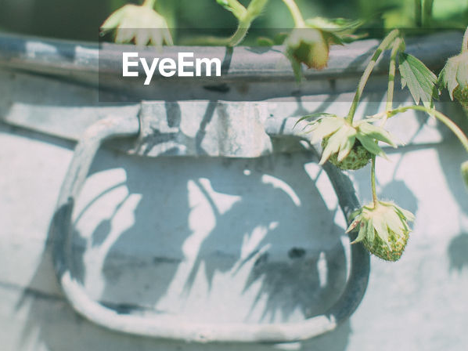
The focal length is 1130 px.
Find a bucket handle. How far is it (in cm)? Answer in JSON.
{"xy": [177, 323], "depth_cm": 39.0}
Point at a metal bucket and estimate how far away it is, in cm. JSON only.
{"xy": [201, 218], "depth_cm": 39.4}
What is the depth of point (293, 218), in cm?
39.4
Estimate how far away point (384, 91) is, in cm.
39.7
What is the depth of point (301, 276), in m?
0.39
